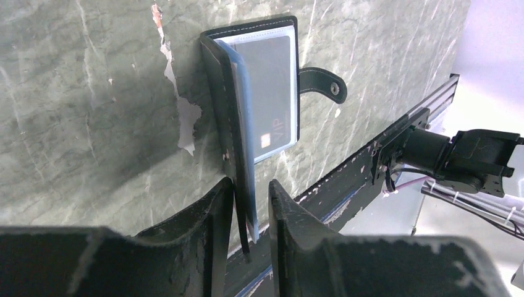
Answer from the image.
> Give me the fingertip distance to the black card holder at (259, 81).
76 millimeters
